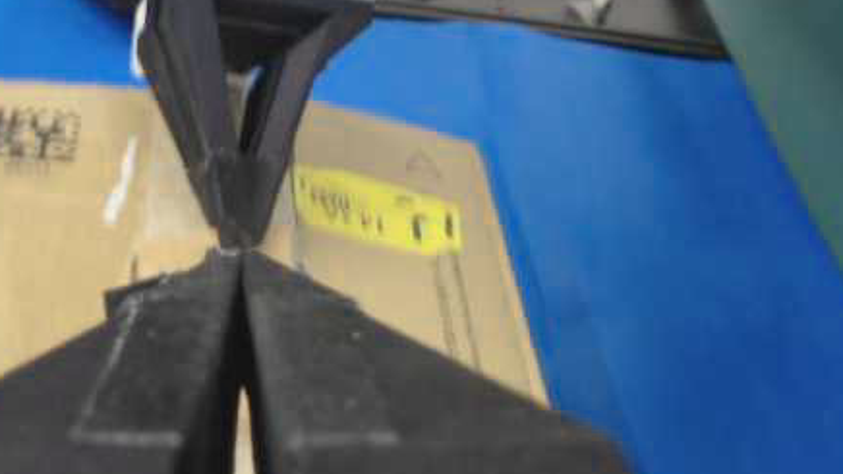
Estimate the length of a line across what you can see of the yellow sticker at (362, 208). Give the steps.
True size ~ 6.0 cm
Edge pixels: (294, 191), (461, 233)
Apparent size = sqrt((461 - 294)**2 + (233 - 191)**2) = 172 px
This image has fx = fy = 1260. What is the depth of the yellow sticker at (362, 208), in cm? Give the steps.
Distance = focal length * true size / apparent size = 1260 * 6.0 / 172 = 44.0 cm
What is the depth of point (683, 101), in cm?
76.0
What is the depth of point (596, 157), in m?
0.692
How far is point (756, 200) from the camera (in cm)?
68.0
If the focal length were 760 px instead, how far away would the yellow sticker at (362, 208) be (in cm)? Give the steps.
Distance = focal length * true size / apparent size = 760 * 6.0 / 172 = 26.5 cm
